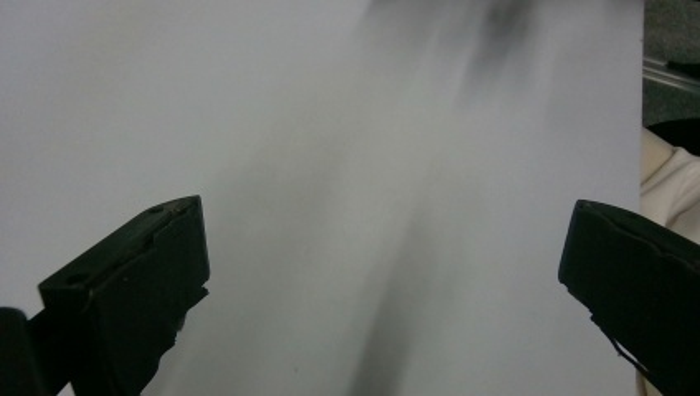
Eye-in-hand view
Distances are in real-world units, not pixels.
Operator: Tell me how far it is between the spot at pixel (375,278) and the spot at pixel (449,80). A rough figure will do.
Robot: Approximately 14cm
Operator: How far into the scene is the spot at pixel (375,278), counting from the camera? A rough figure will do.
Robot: Approximately 18cm
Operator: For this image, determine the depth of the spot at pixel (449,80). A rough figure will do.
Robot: Approximately 24cm
